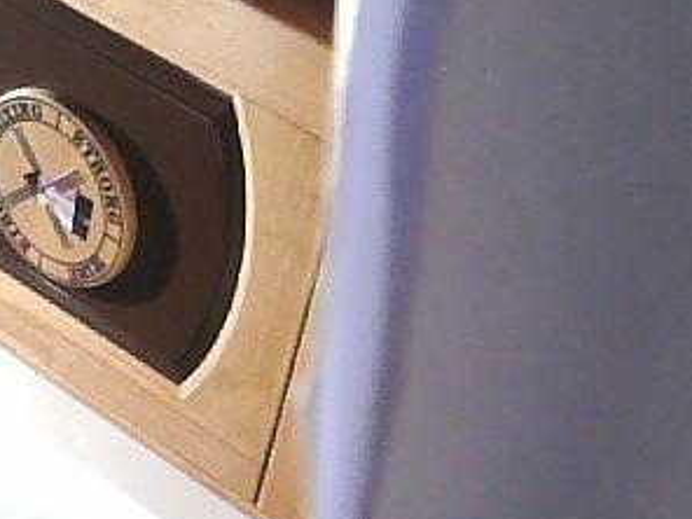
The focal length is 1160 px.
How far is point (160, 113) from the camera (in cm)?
81.0
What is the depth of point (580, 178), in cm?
22.0
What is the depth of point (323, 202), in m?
0.774
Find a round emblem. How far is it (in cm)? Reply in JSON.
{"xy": [57, 185], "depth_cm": 88.5}
